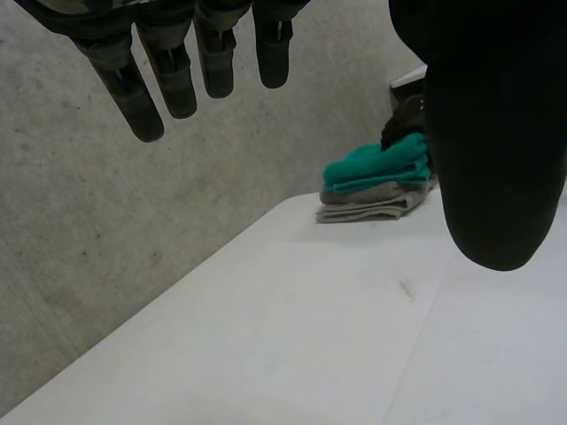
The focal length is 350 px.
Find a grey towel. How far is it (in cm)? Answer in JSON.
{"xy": [391, 208], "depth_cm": 60.5}
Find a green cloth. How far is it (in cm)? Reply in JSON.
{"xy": [368, 167], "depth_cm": 62.0}
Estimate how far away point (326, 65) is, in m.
1.263
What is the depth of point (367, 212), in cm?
63.5
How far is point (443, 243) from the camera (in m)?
0.480
